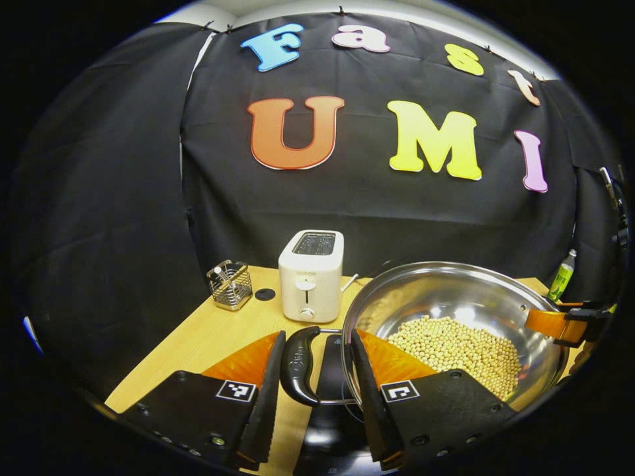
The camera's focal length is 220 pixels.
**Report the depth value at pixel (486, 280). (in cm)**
Approximately 21.9 cm.

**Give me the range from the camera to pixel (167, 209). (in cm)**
Approximately 56.6 cm.

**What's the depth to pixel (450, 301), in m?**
Approximately 0.232 m.

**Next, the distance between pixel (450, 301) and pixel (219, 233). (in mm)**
Approximately 694 mm.

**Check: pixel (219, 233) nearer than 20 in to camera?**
No.

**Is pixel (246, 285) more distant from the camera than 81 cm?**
No.

